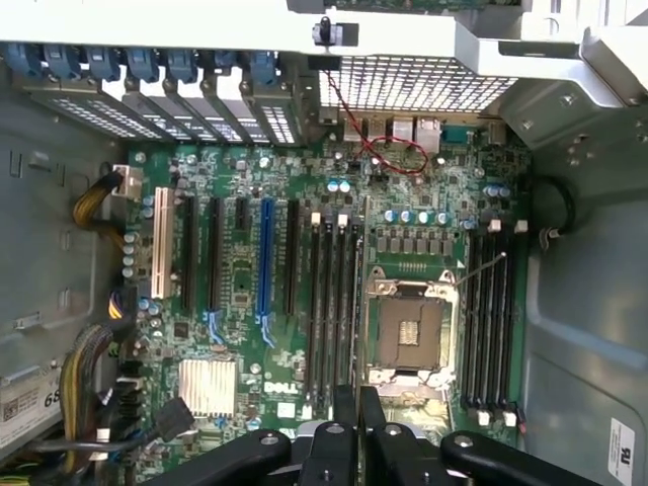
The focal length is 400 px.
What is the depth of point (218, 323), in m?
0.321
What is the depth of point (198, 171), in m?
0.321
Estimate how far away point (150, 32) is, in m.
0.167
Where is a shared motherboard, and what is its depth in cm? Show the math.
Pixel: (294, 273)
Edge pixels: (137, 312), (522, 288)
Size in pixels = sqrt((522 - 137)**2 + (312 - 288)**2) = 386 px
True size ~ 30.6 cm
Distance from the camera = focal length * true size / size in pixels = 400 * 30.6 / 386 = 31.7 cm
